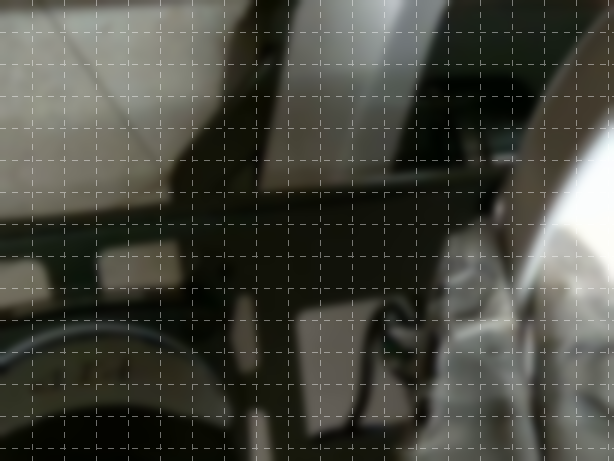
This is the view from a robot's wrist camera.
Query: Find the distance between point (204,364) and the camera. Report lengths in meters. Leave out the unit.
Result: 0.282
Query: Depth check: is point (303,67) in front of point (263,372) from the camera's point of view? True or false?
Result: False.
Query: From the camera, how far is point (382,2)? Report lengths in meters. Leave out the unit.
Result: 0.452
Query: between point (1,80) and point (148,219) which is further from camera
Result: point (1,80)
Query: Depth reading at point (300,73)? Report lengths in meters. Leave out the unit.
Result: 0.476
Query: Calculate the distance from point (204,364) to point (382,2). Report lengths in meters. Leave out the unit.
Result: 0.265
